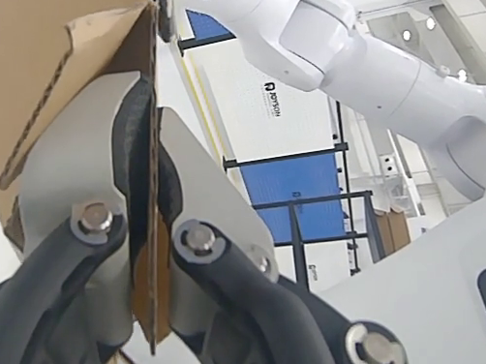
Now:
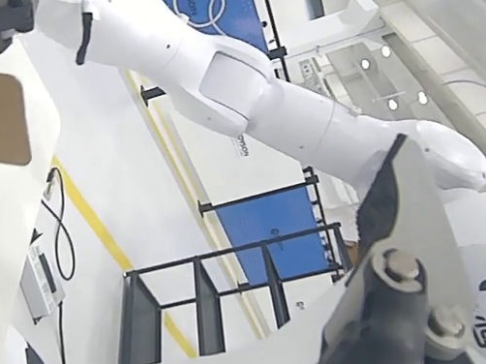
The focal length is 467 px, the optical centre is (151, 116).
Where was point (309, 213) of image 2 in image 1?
[333, 180]
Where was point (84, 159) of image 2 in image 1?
hidden
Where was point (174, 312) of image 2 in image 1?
hidden
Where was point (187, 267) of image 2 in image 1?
hidden
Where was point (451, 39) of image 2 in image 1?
out of view
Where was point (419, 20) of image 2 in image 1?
out of view
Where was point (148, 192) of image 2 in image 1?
hidden
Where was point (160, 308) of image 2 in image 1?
hidden
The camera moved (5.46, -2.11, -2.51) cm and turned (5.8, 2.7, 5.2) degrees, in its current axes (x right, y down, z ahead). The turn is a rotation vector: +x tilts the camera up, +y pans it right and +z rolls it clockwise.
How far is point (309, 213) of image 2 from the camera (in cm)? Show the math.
Match in image 1: (333, 180)
Lens distortion: small
Corrected for the turn = (333, 180) rotated by (-5.8, -2.7, -5.2) degrees = (318, 211)
Shift in x = 318 − 309 = 9 px, too small to triangulate
Depth by eye ≈ 389.0 cm
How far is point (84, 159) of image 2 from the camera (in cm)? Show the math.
Match in image 1: hidden, so can't triangulate
Depth by eye ≈ 234.9 cm
